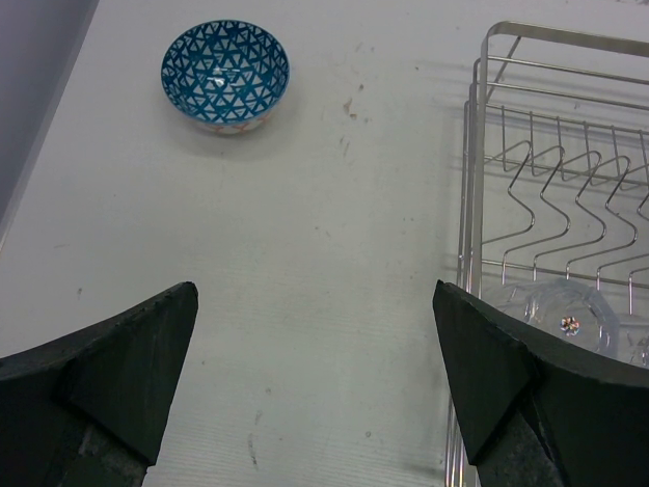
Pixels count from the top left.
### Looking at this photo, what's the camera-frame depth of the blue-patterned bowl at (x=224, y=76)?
~0.419 m

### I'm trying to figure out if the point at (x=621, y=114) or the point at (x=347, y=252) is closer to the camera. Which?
the point at (x=347, y=252)

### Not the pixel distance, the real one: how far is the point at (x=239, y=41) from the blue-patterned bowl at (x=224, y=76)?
~0.038 m

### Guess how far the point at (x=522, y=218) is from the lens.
~0.401 m

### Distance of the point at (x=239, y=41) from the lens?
~0.402 m

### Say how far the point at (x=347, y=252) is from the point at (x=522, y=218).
~0.181 m

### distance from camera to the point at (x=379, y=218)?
~0.397 m

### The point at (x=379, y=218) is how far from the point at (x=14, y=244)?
~0.342 m

